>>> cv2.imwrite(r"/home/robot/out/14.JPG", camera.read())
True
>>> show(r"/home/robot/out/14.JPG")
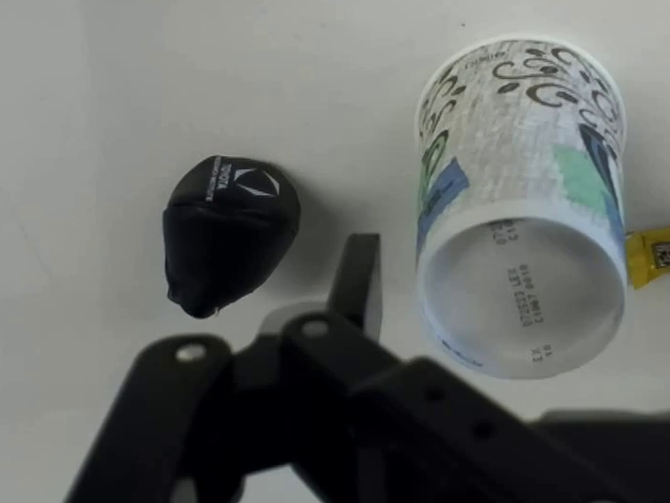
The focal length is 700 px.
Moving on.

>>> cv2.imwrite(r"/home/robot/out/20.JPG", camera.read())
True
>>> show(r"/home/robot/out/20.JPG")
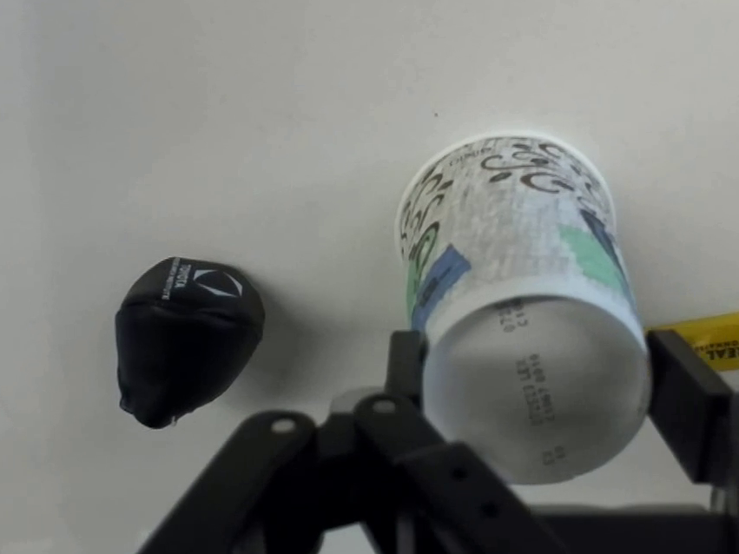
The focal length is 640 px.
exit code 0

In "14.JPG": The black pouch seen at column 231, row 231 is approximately 51 millimeters in width.
